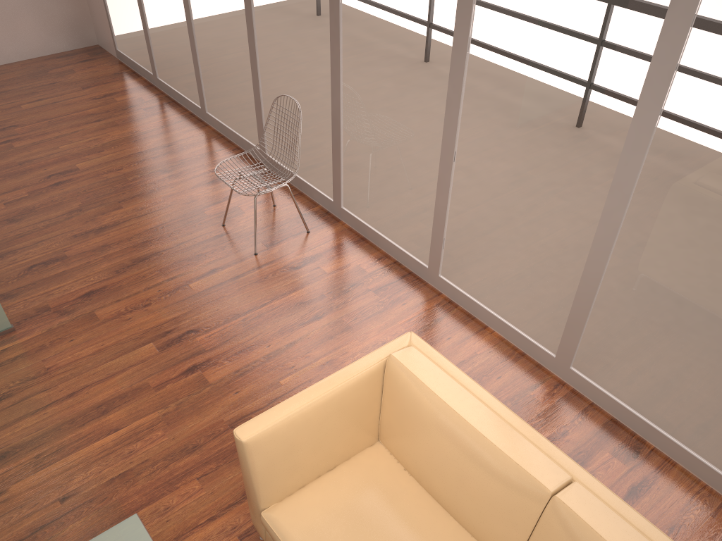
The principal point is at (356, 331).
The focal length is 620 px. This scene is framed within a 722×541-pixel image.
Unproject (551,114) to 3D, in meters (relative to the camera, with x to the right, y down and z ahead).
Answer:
(0.88, -0.97, 2.79)

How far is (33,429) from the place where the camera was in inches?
125

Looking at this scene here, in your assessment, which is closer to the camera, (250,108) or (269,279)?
(269,279)

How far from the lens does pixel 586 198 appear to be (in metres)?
2.83

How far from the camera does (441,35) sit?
3108 millimetres

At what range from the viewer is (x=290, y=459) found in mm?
2363

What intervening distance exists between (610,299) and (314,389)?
61.0 inches

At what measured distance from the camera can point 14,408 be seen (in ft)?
10.8

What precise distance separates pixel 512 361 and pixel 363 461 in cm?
137

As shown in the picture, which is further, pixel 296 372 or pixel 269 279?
pixel 269 279

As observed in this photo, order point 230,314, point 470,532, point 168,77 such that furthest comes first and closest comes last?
1. point 168,77
2. point 230,314
3. point 470,532

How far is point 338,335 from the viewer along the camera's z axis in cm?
372

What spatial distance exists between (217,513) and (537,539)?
1.47 meters

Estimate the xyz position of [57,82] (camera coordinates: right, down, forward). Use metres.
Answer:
(-3.11, -2.58, 6.47)

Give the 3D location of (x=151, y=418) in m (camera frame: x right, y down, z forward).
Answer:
(-1.07, 0.46, 3.24)

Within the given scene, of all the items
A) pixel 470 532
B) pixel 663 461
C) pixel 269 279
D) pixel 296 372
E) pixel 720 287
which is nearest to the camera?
pixel 470 532

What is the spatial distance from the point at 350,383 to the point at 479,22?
1811 mm

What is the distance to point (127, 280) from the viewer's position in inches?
161

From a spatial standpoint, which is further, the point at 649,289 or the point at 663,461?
the point at 663,461

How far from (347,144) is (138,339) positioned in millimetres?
1846

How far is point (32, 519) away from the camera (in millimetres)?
2813

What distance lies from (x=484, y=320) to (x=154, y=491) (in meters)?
2.09

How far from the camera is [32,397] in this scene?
334cm
